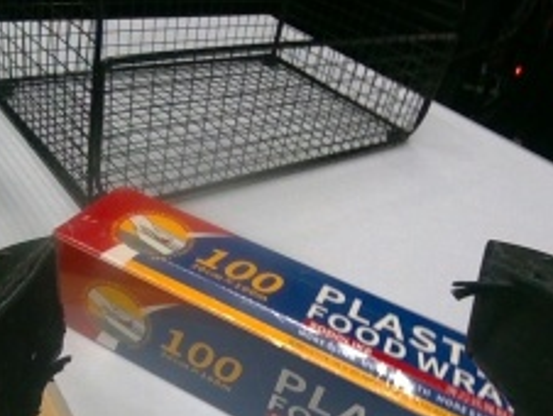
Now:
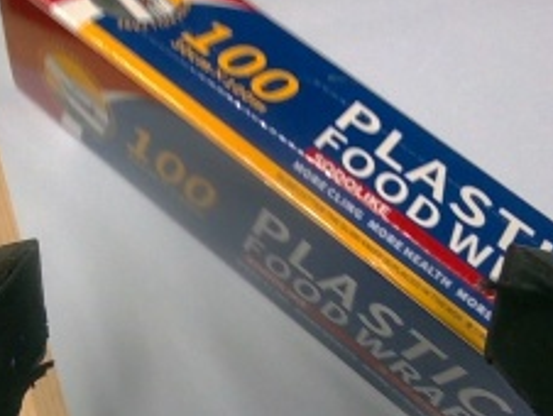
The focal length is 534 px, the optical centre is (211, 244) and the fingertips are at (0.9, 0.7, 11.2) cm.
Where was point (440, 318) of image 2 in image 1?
out of view
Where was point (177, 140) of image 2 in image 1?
[206, 331]
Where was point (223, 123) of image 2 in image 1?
[240, 311]
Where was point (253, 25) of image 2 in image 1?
[239, 246]
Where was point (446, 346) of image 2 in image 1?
out of view
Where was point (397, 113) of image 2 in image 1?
[353, 288]
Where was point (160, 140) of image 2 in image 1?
[191, 335]
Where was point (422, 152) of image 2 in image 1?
[378, 310]
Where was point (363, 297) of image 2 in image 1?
out of view
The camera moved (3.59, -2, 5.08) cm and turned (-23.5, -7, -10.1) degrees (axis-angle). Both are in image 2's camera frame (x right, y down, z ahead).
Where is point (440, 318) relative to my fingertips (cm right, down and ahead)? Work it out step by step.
Same point in image 1: out of view, so can't triangulate
Depth by eye ~ 13.5 cm
Right of the camera = (x - centre x) * depth / focal length = (440 - 211) * 13.5 / 534 = 5.8 cm
Down from the camera = (y - centre y) * depth / focal length = (318 - 244) * 13.5 / 534 = 1.9 cm
Offset = (right, down, depth) - fingertips = (5.8, 1.9, 13.5) - (0.9, 0.7, 11.2) = (4.9, 1.2, 2.3) cm
Would closing now pinch that exact spot? no
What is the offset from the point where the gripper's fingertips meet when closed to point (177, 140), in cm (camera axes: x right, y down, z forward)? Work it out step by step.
Same point in image 1: (206, 331)
Lens distortion: small
Without the rotation = (206, 331) rotated by (23.5, 7, 10.1) degrees = (277, 113)
Disparity in x = 277 - 177 = 100 px
Pixels from centre = 277 - 211 = 66 px
Depth = (focal length * move right - pixels from centre * move ahead) / disparity = (534 * 3.59 - 66 * 5.08) / 100 = (1917.06 - 335.28) / 100 = 1581.78 / 100 = 15.8 cm
Right of the camera = (x - centre x) * depth / focal length = (177 - 211) * 15.8 / 534 = -1.0 cm
Down from the camera = (y - centre y) * depth / focal length = (140 - 244) * 15.8 / 534 = -3.1 cm
Offset = (right, down, depth) - fingertips = (-1.0, -3.1, 15.8) - (0.9, 0.7, 11.2) = (-1.9, -3.8, 4.6) cm
Would closing now pinch that exact spot? no
